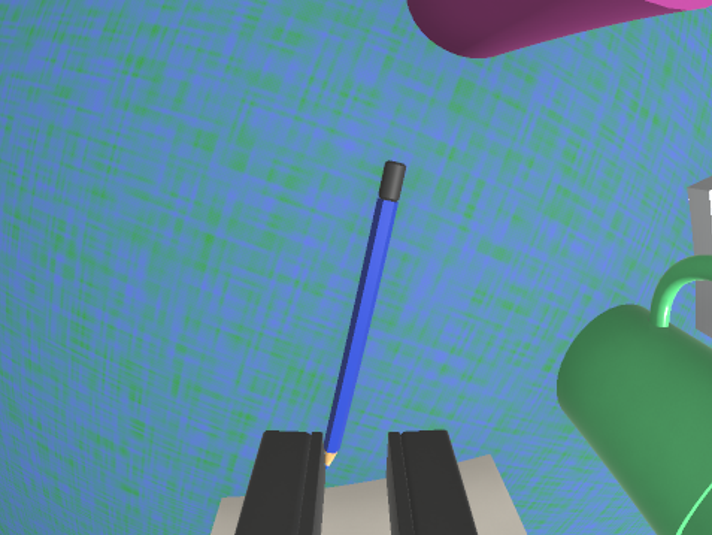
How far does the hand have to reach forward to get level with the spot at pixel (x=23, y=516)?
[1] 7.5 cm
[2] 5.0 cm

1

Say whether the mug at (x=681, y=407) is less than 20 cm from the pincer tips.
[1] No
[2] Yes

2

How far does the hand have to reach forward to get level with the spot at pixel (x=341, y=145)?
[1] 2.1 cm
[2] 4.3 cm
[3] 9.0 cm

3

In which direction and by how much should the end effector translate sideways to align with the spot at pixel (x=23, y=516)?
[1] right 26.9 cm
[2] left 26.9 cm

2

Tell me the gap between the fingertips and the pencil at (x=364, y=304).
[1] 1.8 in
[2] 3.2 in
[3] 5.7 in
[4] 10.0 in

2

